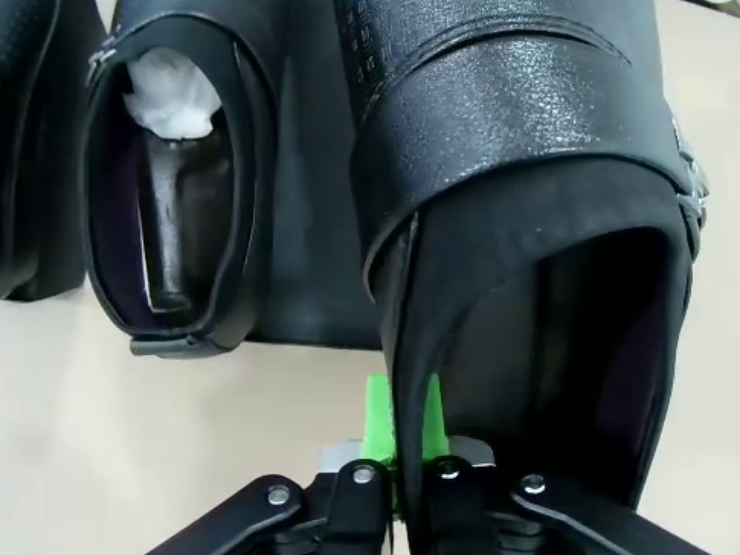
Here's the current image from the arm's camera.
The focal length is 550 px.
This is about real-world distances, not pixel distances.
How far off is the spot at x=585, y=529 from the spot at x=212, y=543? No need to be exact.
=> 7 centimeters
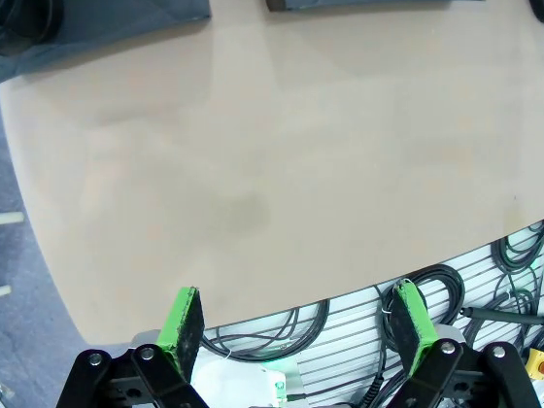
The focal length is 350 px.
How far off is the dark shoe at pixel x=16, y=4 from the spot at x=28, y=325? No need to be exact.
=> 165 centimeters
